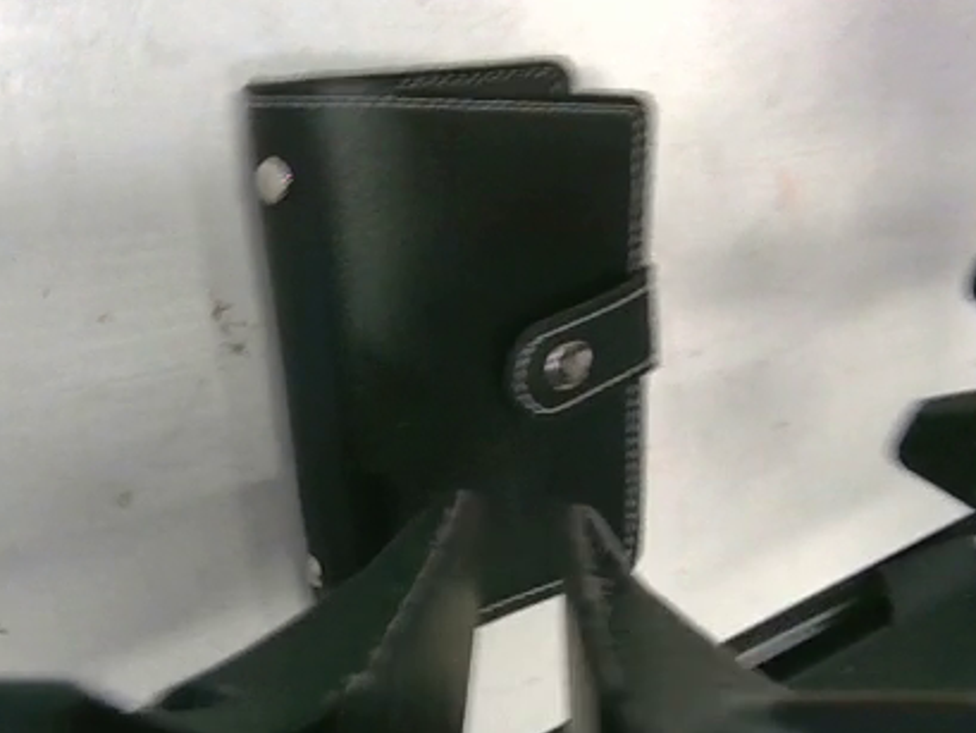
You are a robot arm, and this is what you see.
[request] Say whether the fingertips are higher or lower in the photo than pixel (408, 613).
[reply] The fingertips are higher in the photo.
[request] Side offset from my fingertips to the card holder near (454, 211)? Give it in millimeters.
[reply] From here, 13 millimeters left.
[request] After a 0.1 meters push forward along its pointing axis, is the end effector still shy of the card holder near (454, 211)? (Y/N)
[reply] N
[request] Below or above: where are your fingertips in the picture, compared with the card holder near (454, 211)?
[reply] The fingertips appear below the card holder near (454, 211) in the picture.
